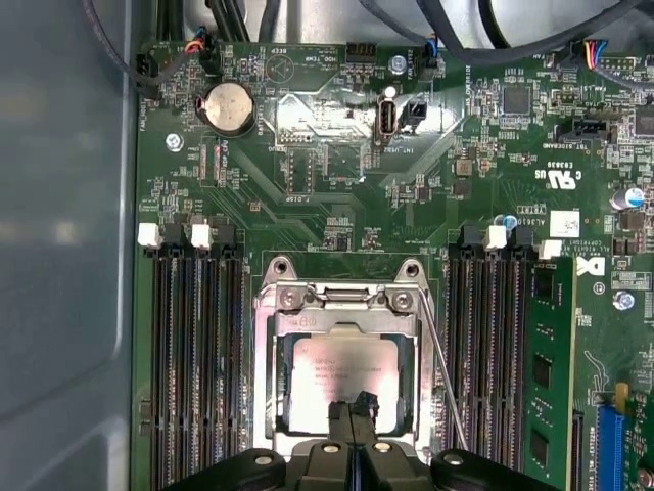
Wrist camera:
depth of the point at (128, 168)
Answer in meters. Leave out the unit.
0.169
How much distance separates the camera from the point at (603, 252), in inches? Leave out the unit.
6.9
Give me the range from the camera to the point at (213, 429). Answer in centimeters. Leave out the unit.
17.2
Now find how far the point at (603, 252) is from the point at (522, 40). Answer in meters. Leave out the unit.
0.104
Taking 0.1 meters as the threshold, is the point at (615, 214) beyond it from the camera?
yes
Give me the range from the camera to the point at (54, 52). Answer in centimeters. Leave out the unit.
12.4
